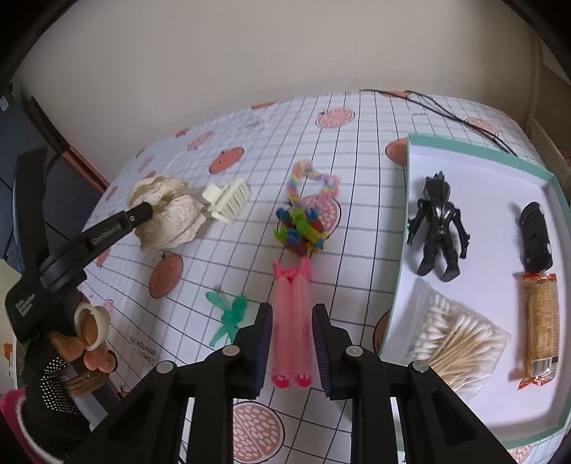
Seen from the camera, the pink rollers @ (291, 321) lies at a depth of 13 cm.
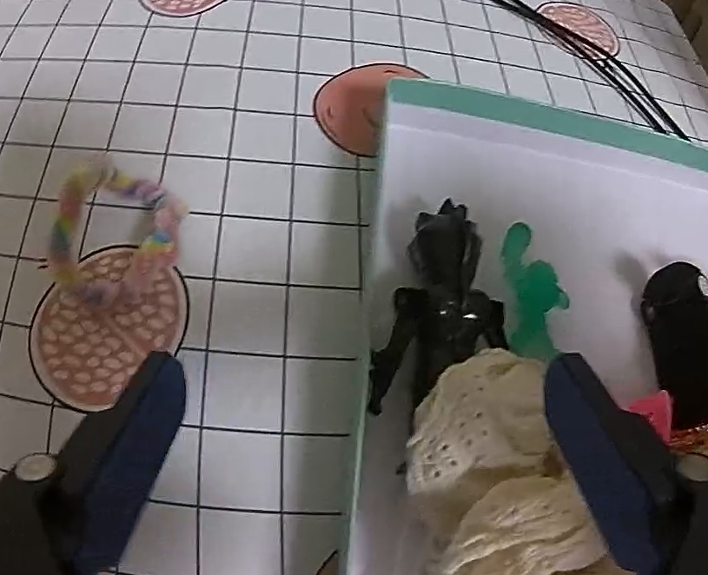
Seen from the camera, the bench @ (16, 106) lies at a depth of 22 cm.
